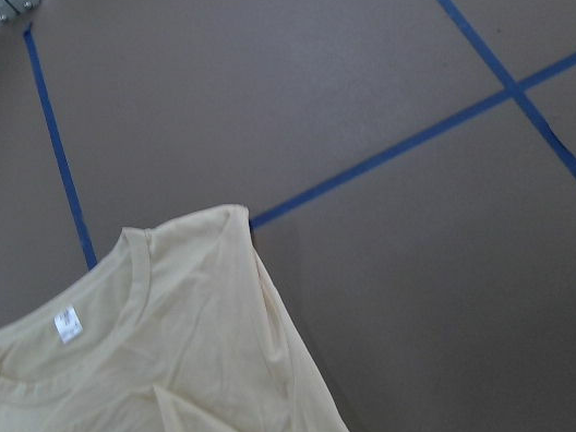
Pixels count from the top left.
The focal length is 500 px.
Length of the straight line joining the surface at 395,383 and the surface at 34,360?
30.6 cm
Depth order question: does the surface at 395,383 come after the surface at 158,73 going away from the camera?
no
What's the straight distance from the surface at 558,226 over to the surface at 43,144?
48.3 cm
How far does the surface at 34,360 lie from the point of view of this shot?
43.4 cm
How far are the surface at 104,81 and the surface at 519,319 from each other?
45.1 cm
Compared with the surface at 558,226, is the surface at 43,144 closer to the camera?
no
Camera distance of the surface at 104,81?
53.0 cm
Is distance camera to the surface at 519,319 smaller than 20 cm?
no
